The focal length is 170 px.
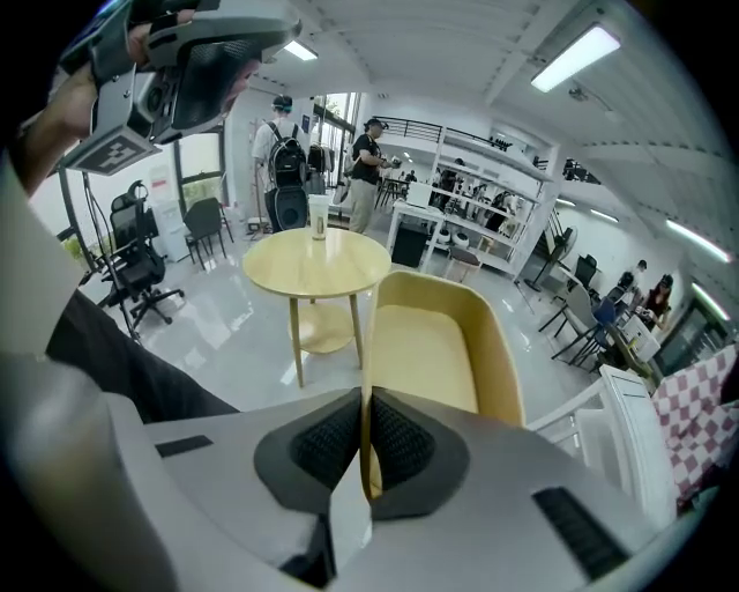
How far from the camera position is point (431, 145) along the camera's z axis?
571.3 centimetres

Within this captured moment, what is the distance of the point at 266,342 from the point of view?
1.135 metres

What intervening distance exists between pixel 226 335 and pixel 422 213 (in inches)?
85.05

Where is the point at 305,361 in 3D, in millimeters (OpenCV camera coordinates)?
(-414, 402, 1084)

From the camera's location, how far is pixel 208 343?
0.998m

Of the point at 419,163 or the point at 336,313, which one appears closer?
the point at 336,313

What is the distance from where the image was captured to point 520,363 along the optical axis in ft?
4.141

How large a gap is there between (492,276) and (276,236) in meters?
3.137

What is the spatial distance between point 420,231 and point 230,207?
3.239 metres

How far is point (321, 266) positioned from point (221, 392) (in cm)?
101.3

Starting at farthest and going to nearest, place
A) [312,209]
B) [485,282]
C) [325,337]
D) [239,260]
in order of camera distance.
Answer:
[485,282] > [239,260] > [325,337] > [312,209]

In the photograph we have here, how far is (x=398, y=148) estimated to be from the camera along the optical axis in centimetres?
621.5

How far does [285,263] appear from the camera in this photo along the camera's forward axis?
0.589 metres

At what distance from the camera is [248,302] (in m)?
1.397

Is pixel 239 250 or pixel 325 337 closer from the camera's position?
pixel 325 337

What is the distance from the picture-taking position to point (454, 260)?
5.764 feet

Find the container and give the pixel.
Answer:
[433, 341]

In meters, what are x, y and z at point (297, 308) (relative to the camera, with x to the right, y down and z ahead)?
(-0.302, 0.031, 0.714)
